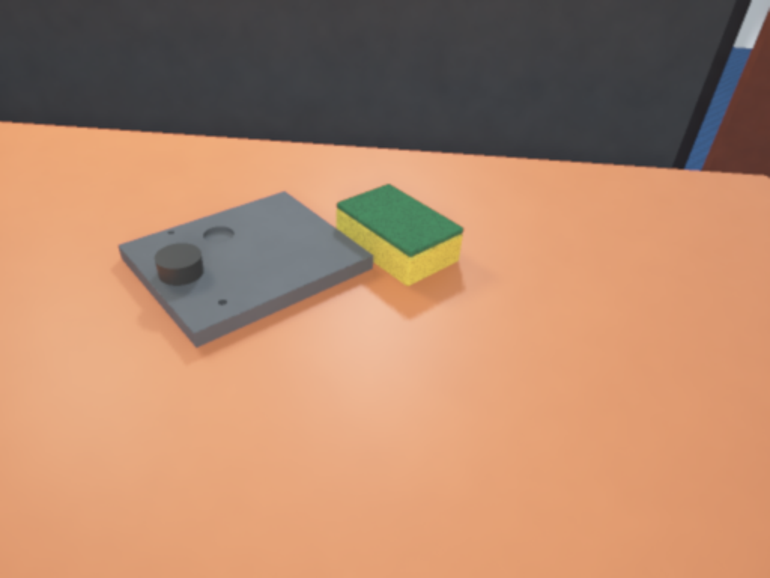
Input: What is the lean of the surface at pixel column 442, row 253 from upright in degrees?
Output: 1
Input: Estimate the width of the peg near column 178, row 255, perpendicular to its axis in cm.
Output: 3.6
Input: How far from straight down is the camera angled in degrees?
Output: 52
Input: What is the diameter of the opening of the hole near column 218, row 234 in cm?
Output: 2.7
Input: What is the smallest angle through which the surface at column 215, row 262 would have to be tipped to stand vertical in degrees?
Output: 90
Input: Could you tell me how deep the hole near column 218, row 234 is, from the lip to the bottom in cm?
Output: 0.5
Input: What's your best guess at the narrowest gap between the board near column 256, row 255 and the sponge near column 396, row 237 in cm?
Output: 0.4
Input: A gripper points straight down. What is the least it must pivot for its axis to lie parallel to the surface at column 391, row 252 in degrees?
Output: 2
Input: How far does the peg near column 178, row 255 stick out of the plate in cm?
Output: 1.7
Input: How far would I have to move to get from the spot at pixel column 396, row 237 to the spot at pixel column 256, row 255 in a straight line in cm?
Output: 12.1
